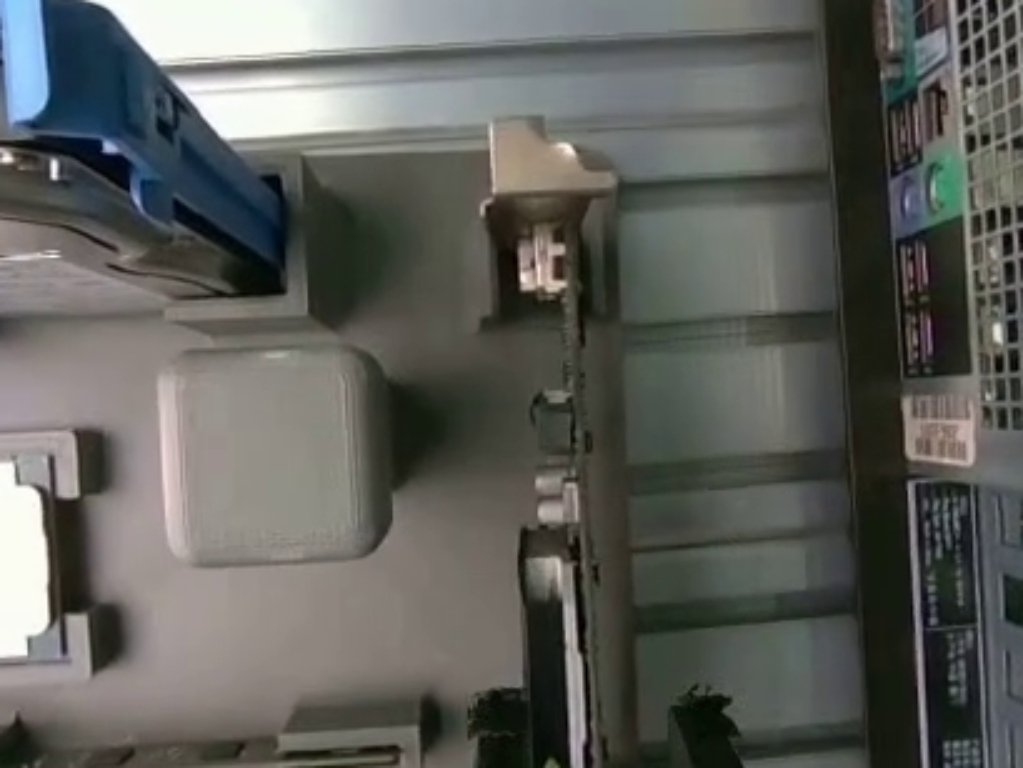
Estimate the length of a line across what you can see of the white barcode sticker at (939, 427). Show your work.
Real span ~ 1.7 cm
Endpoints: (939, 394), (939, 464)
Span in pixels = 464 - 394 = 70 px
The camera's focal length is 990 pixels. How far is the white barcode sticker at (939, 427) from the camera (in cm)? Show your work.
Distance = focal length * real span / span in pixels = 990 * 1.7 / 70 = 24.0 cm
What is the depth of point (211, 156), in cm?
16.6
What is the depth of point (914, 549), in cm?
26.3
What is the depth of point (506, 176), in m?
0.148
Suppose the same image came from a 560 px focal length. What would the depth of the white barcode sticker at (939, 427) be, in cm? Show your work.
Distance = focal length * real span / span in pixels = 560 * 1.7 / 70 = 13.6 cm
